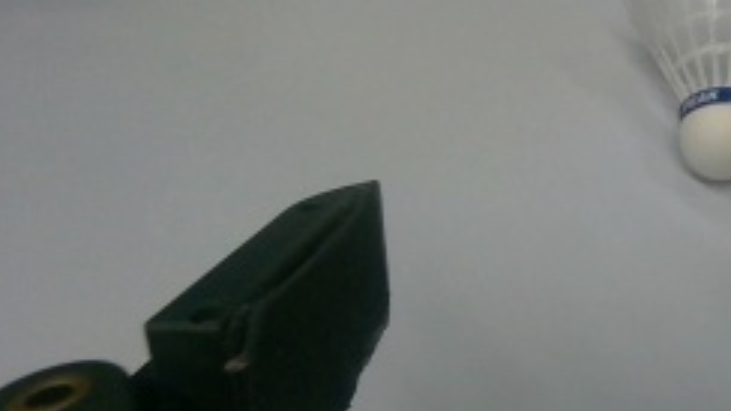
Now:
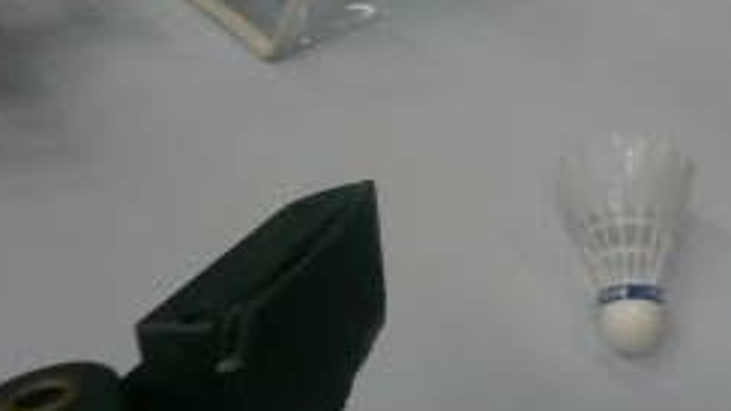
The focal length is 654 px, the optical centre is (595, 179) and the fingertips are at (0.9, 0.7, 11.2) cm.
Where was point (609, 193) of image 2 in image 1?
out of view
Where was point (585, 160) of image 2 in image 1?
out of view
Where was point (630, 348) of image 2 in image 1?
[719, 166]
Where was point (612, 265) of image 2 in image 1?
[698, 69]
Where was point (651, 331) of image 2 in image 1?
out of view
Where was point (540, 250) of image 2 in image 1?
[602, 79]
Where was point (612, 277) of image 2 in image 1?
[698, 84]
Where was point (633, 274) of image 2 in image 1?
[726, 77]
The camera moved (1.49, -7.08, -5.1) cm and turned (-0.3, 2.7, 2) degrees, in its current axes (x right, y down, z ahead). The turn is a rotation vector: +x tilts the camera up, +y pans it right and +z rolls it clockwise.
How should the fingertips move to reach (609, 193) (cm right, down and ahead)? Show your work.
Match in image 1: out of view, so can't triangulate
Depth by eye ≈ 25.9 cm
Right of the camera = (x − centre x) × depth / focal length = (609 − 595) × 25.9 / 654 = 0.6 cm
Down from the camera = (y − centre y) × depth / focal length = (193 − 179) × 25.9 / 654 = 0.6 cm
Offset = (right, down, depth) − fingertips = (0.6, 0.6, 25.9) − (0.9, 0.7, 11.2) = (-0.3, -0.1, 14.7) cm
If I closed now, would that point be between the fingertips? no
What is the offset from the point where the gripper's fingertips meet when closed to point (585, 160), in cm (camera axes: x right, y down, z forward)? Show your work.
Match in image 1: out of view, so can't triangulate
Depth by eye ≈ 26.5 cm
Right of the camera = (x − centre x) × depth / focal length = (585 − 595) × 26.5 / 654 = -0.4 cm
Down from the camera = (y − centre y) × depth / focal length = (160 − 179) × 26.5 / 654 = -0.8 cm
Offset = (right, down, depth) − fingertips = (-0.4, -0.8, 26.5) − (0.9, 0.7, 11.2) = (-1.3, -1.5, 15.3) cm
If I closed now, would that point be between the fingertips? no
